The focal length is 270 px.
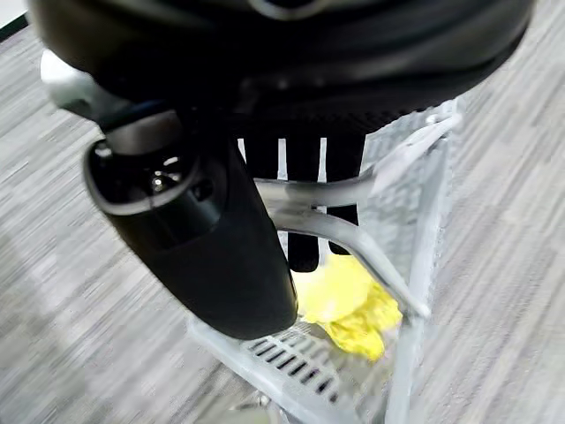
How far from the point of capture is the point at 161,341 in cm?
60.6

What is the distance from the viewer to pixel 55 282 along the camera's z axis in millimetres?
713

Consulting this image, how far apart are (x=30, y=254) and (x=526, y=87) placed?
1573mm

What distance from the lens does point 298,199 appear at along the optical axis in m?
0.10

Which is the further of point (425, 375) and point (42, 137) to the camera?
point (42, 137)

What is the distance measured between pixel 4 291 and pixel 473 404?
1151 mm

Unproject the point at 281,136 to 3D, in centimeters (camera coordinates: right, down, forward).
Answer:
(0.0, -2.4, 7.6)

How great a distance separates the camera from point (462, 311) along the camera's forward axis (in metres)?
0.56

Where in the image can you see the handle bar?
[353,190]

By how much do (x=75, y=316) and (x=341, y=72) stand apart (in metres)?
0.85

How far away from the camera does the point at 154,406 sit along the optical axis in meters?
0.55

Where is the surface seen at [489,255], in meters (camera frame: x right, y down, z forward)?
(0.473, 0.084, 0.603)

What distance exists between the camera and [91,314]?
65.7 cm

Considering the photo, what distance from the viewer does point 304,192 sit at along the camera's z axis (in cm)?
10.2

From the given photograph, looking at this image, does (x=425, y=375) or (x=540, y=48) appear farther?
(x=540, y=48)

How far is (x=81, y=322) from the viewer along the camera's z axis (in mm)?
650

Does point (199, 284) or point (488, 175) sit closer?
point (199, 284)
